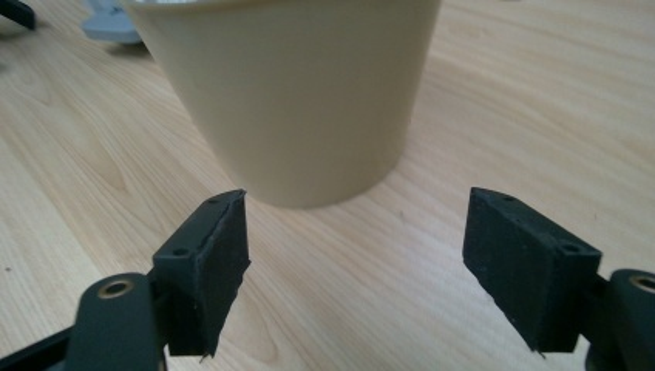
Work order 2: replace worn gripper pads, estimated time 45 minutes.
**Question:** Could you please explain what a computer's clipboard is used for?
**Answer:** It temporarily holds copied or cut data so that it can be pasted elsewhere.

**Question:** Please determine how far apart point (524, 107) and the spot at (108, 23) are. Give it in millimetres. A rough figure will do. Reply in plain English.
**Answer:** They're about 364 millimetres apart.

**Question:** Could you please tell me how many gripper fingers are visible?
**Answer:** Two gripper fingers

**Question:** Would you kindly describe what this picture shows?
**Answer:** A cream, tapered container stands on a light wood-grain surface in front of a pair of black gripper fingers, with part of a grey object behind it at the upper left.

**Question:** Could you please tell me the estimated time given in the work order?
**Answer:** 45 minutes

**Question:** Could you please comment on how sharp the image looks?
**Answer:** Slightly soft and grainy

